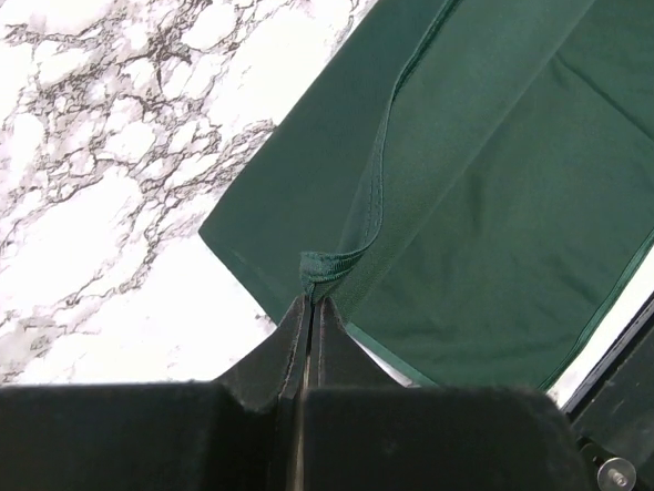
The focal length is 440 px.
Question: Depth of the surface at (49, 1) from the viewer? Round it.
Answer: Around 29 cm.

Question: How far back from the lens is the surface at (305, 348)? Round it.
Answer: Around 10 cm.

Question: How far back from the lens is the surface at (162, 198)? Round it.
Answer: Around 30 cm.

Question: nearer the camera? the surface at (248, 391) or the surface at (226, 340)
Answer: The surface at (248, 391).

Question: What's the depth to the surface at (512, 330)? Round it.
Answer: Around 31 cm.

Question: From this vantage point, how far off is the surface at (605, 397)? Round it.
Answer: Around 32 cm.

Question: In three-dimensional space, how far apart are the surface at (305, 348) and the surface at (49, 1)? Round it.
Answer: Around 32 cm.

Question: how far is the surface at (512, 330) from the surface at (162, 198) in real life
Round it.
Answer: Around 26 cm.

